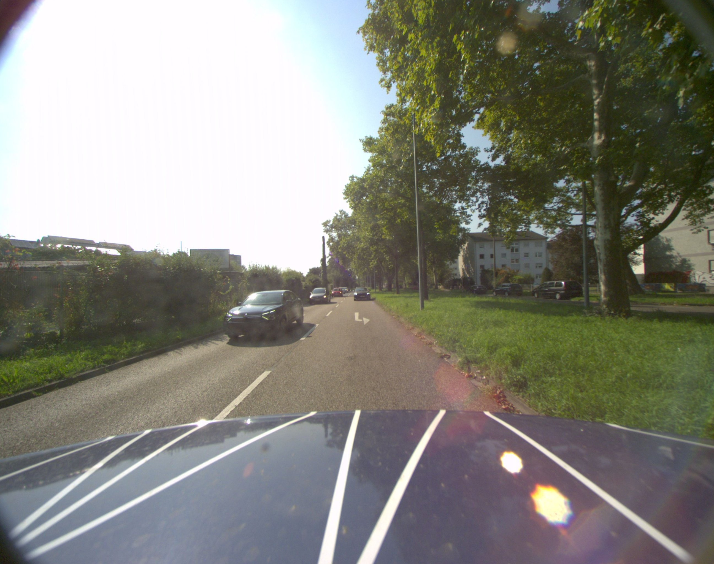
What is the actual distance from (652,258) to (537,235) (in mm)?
40563

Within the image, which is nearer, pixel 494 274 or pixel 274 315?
pixel 274 315

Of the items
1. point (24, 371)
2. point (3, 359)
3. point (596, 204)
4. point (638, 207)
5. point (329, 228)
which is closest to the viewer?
point (24, 371)

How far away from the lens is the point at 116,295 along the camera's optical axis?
26.9 ft

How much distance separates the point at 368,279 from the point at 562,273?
148ft

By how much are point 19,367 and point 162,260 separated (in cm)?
550

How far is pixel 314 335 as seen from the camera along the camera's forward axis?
8951 mm

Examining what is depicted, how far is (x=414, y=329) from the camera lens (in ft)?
28.0

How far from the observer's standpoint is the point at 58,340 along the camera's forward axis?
6504 millimetres

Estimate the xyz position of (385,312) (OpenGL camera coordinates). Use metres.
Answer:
(1.54, -1.60, -14.41)

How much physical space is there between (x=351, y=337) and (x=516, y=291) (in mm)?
29167

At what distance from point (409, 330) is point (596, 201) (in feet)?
24.5

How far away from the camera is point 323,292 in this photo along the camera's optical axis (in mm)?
26081

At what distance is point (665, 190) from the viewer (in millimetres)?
21520

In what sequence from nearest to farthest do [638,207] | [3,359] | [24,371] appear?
[24,371]
[3,359]
[638,207]

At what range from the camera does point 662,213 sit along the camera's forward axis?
2197 cm

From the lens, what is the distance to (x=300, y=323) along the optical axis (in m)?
10.6

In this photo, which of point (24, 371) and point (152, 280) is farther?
point (152, 280)

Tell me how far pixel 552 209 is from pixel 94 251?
79591 millimetres

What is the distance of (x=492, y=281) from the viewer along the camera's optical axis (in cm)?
4855

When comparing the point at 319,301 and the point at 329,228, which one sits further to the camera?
the point at 329,228

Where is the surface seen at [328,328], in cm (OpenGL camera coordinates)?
(-121, -177, -1008)

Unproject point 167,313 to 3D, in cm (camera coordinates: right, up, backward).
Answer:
(-721, -109, -948)
